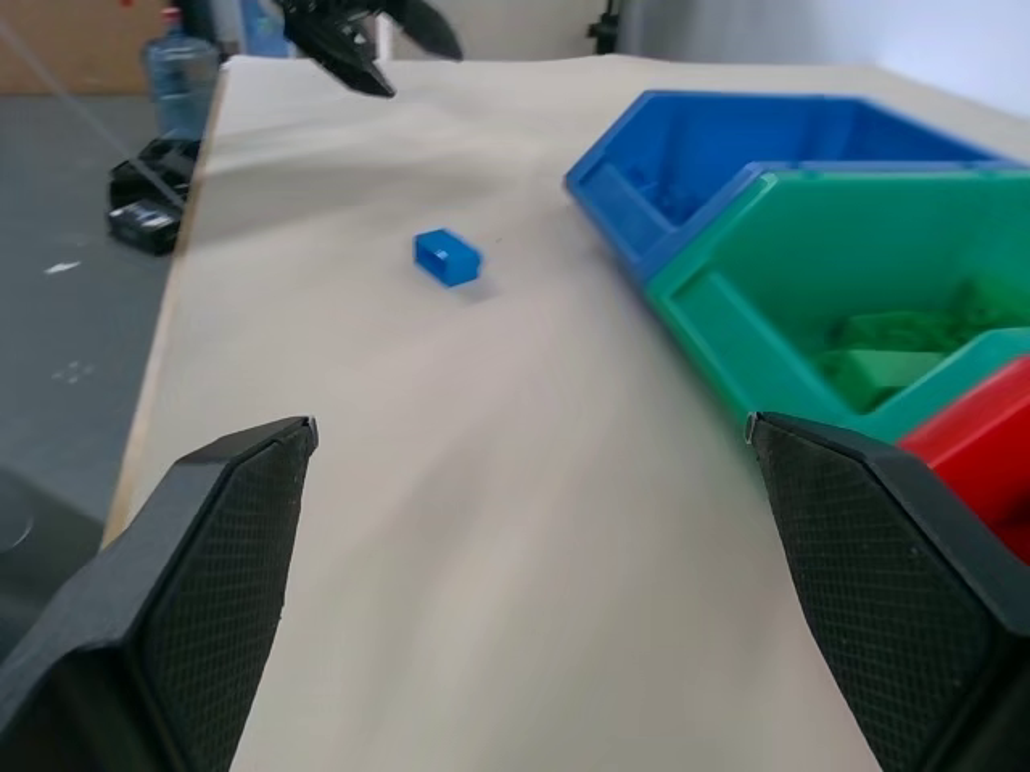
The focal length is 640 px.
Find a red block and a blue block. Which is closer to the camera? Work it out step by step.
Red block: pixel (974, 443), depth ≈ 15.9 cm
Blue block: pixel (444, 256), depth ≈ 30.4 cm
Depths: 15.9 < 30.4
Closer: red block
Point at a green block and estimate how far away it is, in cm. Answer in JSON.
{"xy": [866, 378], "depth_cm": 19.8}
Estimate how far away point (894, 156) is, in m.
0.34
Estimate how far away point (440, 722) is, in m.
0.15
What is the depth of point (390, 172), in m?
0.42
